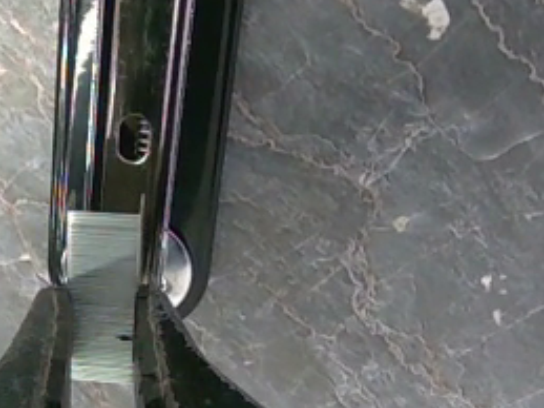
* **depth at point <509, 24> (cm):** 16.7
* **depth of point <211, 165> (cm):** 16.4
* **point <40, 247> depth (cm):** 18.5
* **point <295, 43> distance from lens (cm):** 16.5
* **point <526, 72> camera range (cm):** 17.2
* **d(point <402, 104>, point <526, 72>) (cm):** 2.4
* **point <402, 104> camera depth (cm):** 17.3
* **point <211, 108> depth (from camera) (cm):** 15.7
